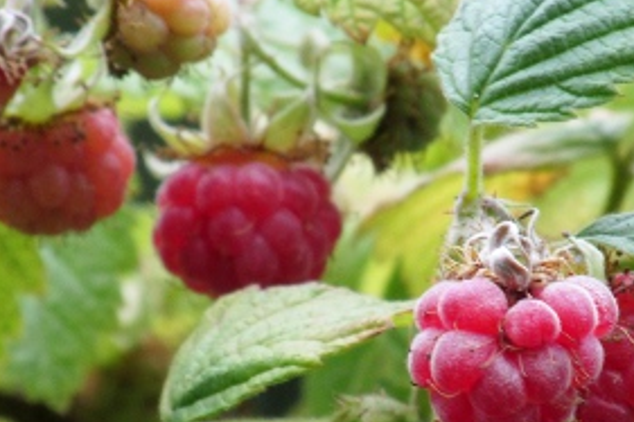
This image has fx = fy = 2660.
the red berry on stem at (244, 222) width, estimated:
0.017 meters
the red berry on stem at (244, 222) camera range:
0.246 meters
